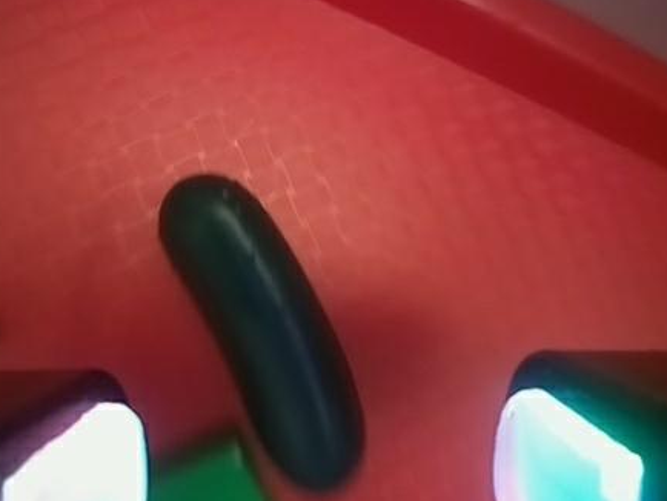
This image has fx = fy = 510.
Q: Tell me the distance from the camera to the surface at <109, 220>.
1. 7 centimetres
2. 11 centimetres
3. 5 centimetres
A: 2
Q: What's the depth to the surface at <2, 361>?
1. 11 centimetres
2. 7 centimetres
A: 1
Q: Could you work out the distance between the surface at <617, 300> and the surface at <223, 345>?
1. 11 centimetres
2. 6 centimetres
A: 1
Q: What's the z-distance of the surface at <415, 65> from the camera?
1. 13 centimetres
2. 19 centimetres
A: 1
